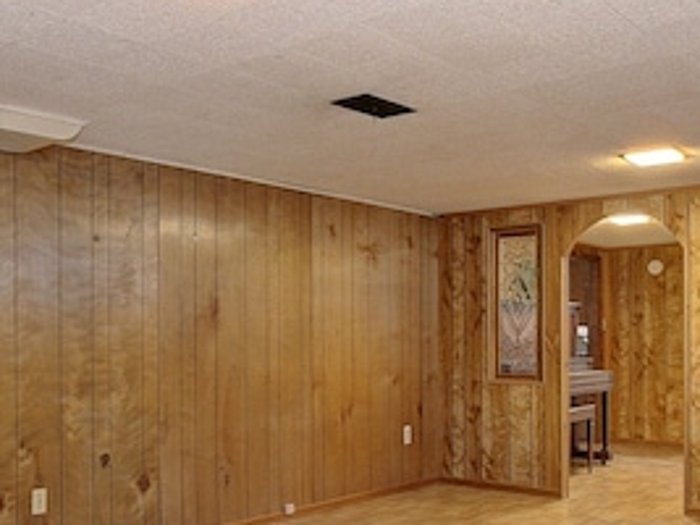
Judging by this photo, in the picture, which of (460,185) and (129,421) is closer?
(129,421)

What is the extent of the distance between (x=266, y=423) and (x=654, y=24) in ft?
12.1

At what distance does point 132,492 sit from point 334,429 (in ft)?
6.04

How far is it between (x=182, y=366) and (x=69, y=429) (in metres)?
0.85

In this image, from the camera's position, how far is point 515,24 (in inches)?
115

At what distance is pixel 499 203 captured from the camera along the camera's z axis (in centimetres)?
674

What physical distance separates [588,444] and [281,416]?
11.7 feet

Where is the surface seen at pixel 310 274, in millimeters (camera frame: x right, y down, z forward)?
(-291, 102, 6151)

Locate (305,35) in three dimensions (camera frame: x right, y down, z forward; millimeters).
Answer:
(-157, -769, 3020)

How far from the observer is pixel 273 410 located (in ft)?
18.8

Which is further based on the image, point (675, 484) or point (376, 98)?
point (675, 484)

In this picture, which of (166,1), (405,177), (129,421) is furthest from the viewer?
(405,177)

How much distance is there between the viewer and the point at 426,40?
3.07 m

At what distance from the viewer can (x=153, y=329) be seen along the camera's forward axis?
16.4 feet

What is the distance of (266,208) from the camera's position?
5849 mm

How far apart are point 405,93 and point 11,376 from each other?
8.06 feet

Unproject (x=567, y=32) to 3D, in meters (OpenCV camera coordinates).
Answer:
(0.74, -0.77, 3.01)

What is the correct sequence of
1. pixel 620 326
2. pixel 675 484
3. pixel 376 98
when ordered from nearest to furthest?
pixel 376 98 < pixel 675 484 < pixel 620 326

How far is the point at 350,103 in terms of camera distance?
3.85 m

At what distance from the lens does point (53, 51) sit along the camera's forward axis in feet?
10.4

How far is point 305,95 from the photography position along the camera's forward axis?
3.75 m

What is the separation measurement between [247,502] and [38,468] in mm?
1580

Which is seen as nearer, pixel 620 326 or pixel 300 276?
pixel 300 276
